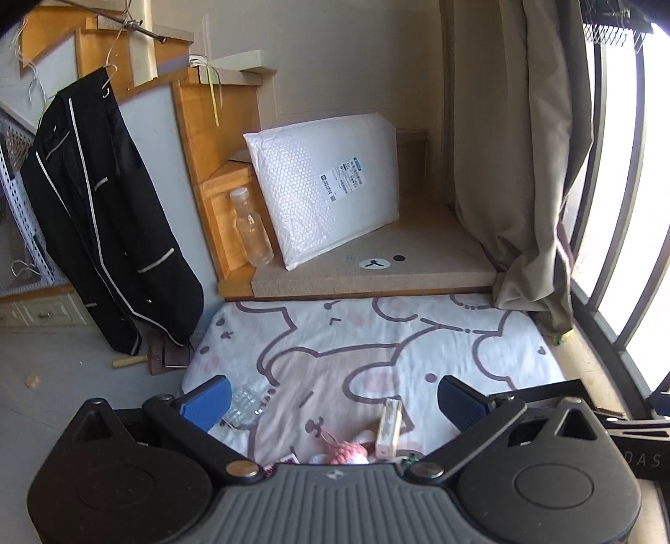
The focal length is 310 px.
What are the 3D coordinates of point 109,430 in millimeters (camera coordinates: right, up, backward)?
(-62, -34, -65)

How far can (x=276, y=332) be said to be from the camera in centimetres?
60.7

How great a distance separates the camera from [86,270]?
50.7 cm

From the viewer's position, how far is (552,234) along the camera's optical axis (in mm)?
405

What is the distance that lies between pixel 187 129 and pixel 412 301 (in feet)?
1.843

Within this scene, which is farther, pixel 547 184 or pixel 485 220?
pixel 485 220

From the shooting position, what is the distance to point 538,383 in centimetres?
43.1

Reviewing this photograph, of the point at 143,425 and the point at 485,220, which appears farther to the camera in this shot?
the point at 485,220

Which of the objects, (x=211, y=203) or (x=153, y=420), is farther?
(x=211, y=203)

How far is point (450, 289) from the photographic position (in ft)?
2.099

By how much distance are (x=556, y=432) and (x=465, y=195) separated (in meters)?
0.698

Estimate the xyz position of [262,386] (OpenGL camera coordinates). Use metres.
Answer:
(-0.121, -0.134, -0.509)

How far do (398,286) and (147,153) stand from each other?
56.6cm

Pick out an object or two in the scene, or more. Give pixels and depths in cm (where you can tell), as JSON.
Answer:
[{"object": "plastic bottle", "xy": [251, 228], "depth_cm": 63.9}, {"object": "small wooden block", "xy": [390, 427], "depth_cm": 40.0}, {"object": "clear ribbed container", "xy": [243, 405]}, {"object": "cartoon-print sheet", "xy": [376, 335], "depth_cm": 57.0}, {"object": "white bubble mailer", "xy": [325, 183], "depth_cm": 63.2}, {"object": "black jacket", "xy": [104, 218]}]

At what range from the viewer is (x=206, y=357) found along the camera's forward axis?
0.576 m

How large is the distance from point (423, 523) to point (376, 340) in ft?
1.701

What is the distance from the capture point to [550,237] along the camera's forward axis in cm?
41.0

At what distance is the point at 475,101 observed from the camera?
1.587 ft
